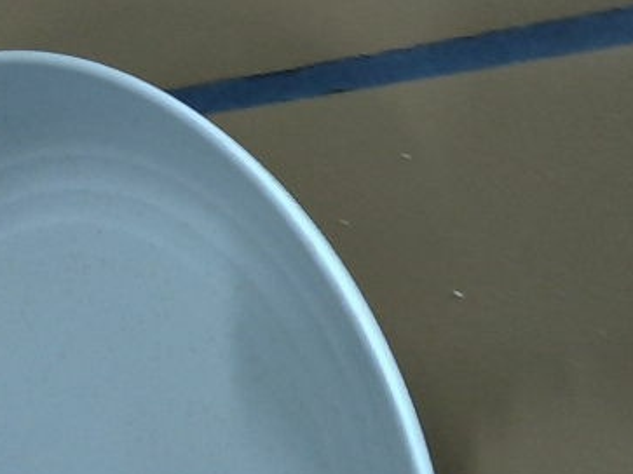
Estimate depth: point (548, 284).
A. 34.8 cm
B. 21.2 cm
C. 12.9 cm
B
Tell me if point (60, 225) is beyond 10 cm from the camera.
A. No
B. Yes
B
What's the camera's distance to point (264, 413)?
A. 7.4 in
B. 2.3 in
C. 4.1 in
A
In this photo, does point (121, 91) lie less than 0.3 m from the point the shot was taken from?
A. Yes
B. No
A
